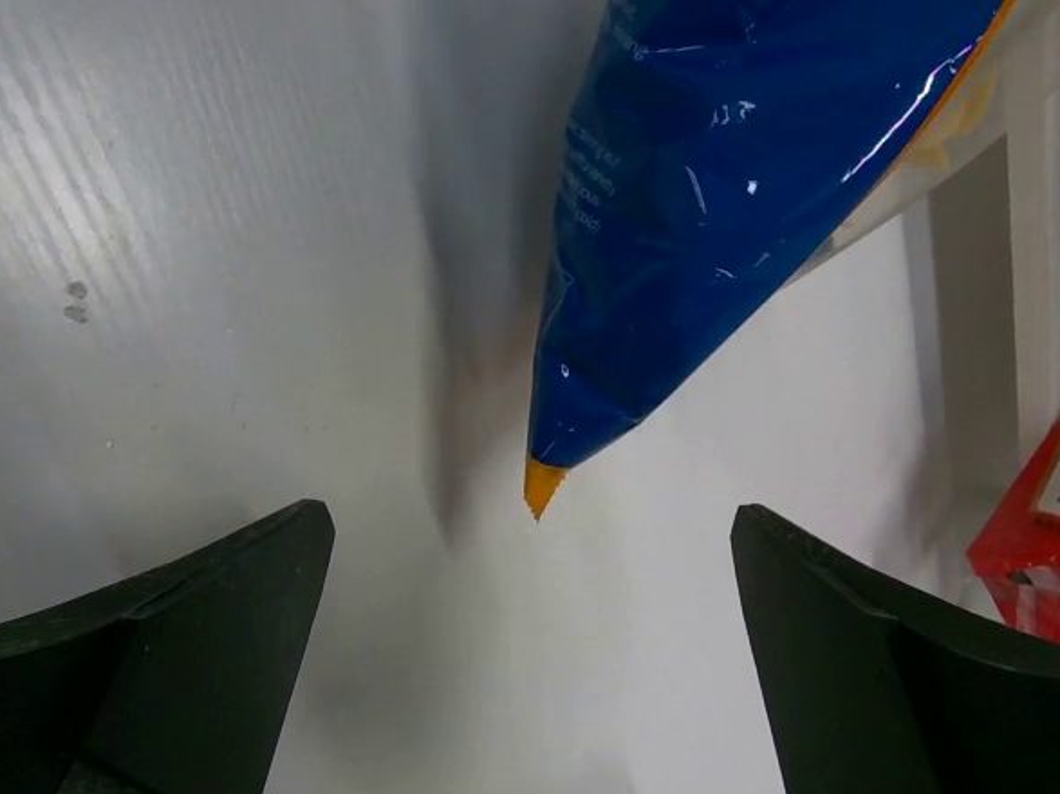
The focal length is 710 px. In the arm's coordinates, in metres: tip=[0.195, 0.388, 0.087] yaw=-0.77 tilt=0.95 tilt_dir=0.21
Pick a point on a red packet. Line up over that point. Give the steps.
Red packet: pixel (1042, 545)
Spot straight below the gripper: (375, 465)
Error right in the image: about 0.296 m
Error up in the image: about -0.061 m
Image right, in the arm's axes = (cos(yaw), sin(yaw)) = (cos(-0.77), sin(-0.77)) = (0.718, -0.696)
Image up, in the arm's axes = (-sin(yaw), cos(yaw)) = (0.696, 0.718)
Move = error right * image right + error up * image up = 0.296 * (0.718, -0.696) + (-0.061) * (0.696, 0.718) = (0.170, -0.250) m
New position = tip + move = (0.195, 0.388) + (0.170, -0.250) = (0.365, 0.138) m
Distance to move = sqrt(0.170^2 + (-0.250)^2) = 0.302 m
Lined up before moving (within 0.02 m)? 0.302 >= 0.02, so no
